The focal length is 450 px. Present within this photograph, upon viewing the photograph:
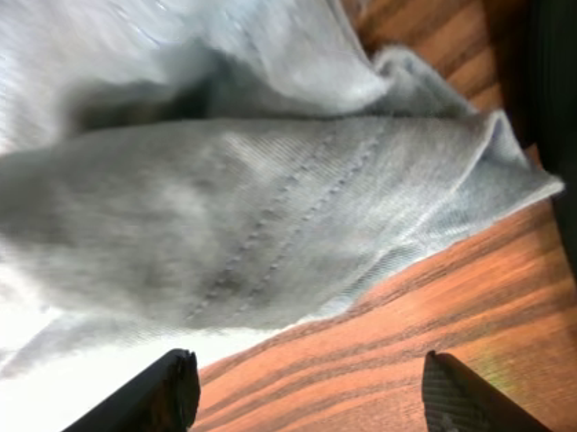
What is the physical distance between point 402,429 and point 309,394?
1.75 inches

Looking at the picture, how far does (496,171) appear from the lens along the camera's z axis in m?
0.08

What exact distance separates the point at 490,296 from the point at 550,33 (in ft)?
0.24

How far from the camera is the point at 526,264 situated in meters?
0.11

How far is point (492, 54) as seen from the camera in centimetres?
7.8

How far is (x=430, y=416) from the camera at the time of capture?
0.09 meters

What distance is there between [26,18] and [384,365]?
133mm

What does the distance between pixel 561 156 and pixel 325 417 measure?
13.4cm

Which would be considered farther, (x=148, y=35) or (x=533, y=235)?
(x=533, y=235)

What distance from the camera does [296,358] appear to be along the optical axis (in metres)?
0.15

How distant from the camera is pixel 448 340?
13.5 cm

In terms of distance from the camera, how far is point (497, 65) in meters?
0.08

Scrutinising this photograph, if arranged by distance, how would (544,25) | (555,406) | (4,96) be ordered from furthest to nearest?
(555,406) > (4,96) > (544,25)

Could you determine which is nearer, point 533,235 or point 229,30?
point 229,30

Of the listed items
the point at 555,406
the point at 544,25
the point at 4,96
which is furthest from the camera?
the point at 555,406

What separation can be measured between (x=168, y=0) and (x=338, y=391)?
0.14 metres

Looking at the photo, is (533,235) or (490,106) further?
(533,235)

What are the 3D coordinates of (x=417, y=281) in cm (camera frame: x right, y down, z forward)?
(3.5, 1.8, 11.9)

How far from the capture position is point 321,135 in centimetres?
8.4

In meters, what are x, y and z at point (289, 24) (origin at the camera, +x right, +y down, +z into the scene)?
(0.000, -0.032, 0.074)

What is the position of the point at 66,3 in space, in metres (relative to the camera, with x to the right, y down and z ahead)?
(-0.038, -0.036, 0.077)

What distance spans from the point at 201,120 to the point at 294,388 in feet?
0.37

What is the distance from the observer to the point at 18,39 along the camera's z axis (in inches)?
3.25
